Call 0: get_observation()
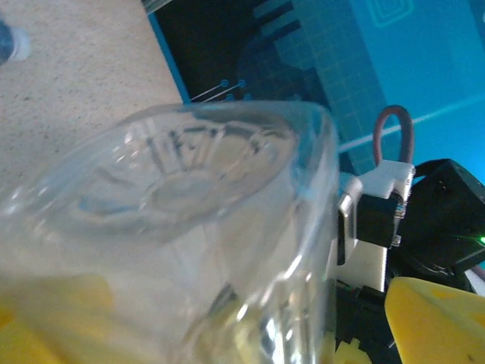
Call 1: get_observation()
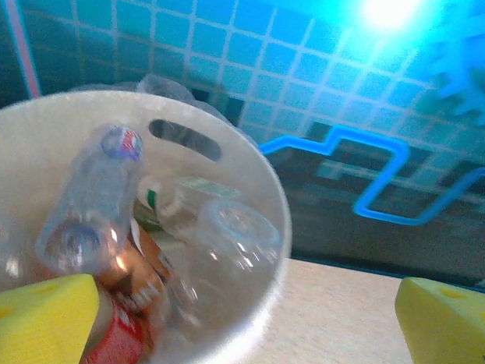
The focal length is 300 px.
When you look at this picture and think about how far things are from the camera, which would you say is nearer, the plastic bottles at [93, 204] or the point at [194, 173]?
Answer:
The plastic bottles at [93, 204].
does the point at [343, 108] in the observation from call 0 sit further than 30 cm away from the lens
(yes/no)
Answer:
Yes.
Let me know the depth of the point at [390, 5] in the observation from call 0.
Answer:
Approx. 60.5 cm.
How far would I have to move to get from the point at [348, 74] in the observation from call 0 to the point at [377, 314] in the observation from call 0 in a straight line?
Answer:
Approx. 61.0 cm.
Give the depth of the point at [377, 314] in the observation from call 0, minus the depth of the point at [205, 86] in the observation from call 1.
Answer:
-20.2 cm.
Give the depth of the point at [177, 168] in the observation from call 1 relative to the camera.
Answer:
Approx. 36.8 cm.
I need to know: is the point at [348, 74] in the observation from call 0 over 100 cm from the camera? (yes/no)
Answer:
No.
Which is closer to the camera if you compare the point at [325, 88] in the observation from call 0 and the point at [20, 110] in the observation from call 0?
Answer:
The point at [20, 110] in the observation from call 0.
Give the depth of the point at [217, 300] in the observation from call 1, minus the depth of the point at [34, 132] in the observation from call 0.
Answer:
-9.9 cm.
